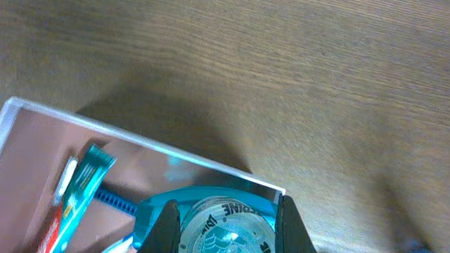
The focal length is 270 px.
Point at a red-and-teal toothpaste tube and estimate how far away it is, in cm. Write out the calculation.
Pixel: (97, 162)
Edge pixels: (60, 202), (82, 215)
Size in pixels = sqrt((82 - 60)**2 + (215 - 202)**2) = 26 px
Real size ~ 2.4 cm
Distance = focal length * real size / size in pixels = 270 * 2.4 / 26 = 24.9 cm
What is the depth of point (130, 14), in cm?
27.6
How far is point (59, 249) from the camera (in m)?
0.236
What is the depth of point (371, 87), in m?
0.289
